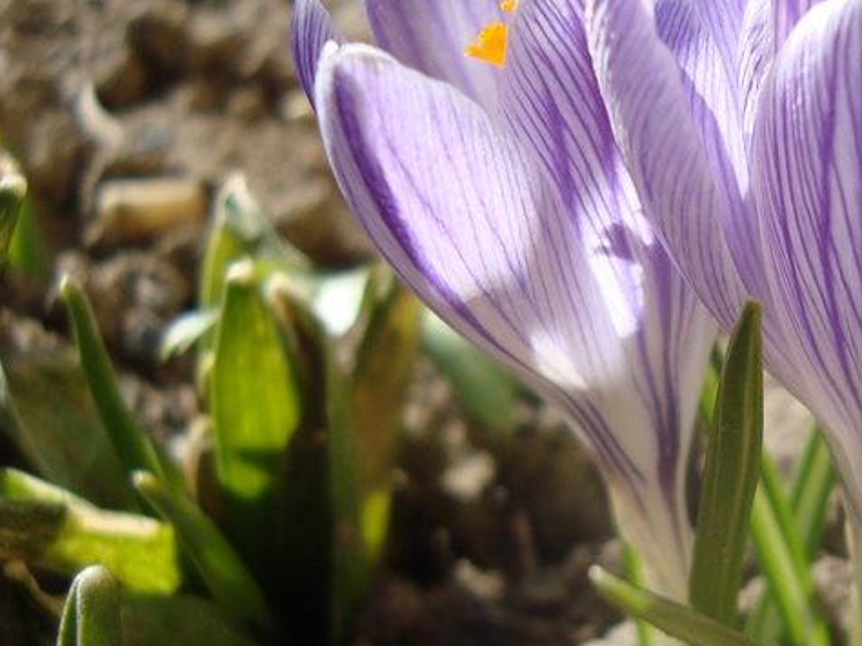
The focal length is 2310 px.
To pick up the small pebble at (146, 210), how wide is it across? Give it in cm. 0.8 cm
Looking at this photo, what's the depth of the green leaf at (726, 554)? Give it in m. 0.197 m
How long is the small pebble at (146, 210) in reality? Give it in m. 0.015 m
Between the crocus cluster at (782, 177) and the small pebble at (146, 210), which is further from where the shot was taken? the small pebble
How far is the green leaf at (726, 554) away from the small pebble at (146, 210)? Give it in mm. 132 mm
